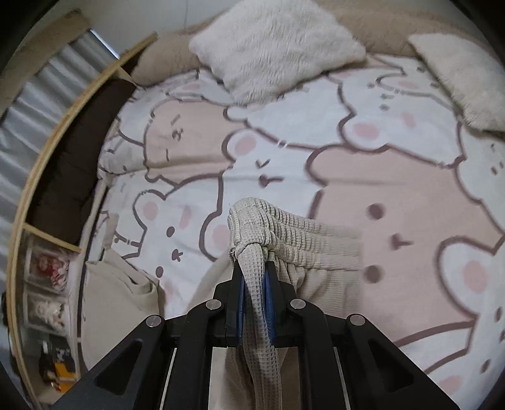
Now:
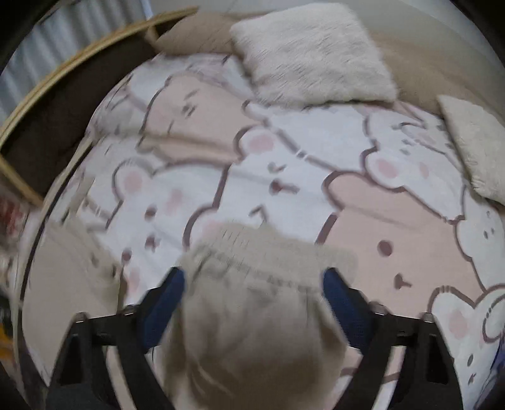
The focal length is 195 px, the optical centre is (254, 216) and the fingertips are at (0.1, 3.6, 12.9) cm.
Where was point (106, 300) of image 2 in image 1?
[149, 309]
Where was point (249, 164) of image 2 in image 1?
[238, 166]
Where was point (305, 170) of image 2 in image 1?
[287, 157]
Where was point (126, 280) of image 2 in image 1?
[163, 290]
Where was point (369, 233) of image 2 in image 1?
[356, 200]
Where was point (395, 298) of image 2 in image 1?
[393, 260]
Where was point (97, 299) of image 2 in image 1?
[142, 311]
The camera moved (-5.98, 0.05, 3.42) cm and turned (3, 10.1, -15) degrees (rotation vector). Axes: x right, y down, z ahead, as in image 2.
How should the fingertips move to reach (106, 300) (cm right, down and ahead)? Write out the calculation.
Match in image 1: (149, 309)
Lens distortion: too large to triangulate
Depth by eye ≈ 19.8 cm
Right of the camera ≈ -21.1 cm
Down from the camera ≈ 11.8 cm
Offset = (right, down, depth) − fingertips = (-21.1, 11.8, 19.8) − (0.1, 3.6, 12.9) = (-21.2, 8.2, 6.9) cm
Between the fingers? no
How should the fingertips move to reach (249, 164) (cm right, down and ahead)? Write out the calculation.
Match in image 1: (238, 166)
Lens distortion: small
With the camera's turn undone = (238, 166) rotated by (-3, -10.1, 15) degrees = (216, 169)
Disparity in x = 216 − 249 = -33 px
Pixels from centre = 216 − 254 = -38 px
Depth = (focal length × move right − pixels from centre × move ahead) / disparity = (195 × (-5.98) − (-38) × 3.42) / (-33) = (-1166.1 − (-129.96)) / (-33) = -1036.14 / (-33) = 31.4 cm
Right of the camera ≈ -0.9 cm
Down from the camera ≈ -8.7 cm
Offset = (right, down, depth) − fingertips = (-0.9, -8.7, 31.4) − (0.1, 3.6, 12.9) = (-1.0, -12.3, 18.5) cm
Between the fingers? no
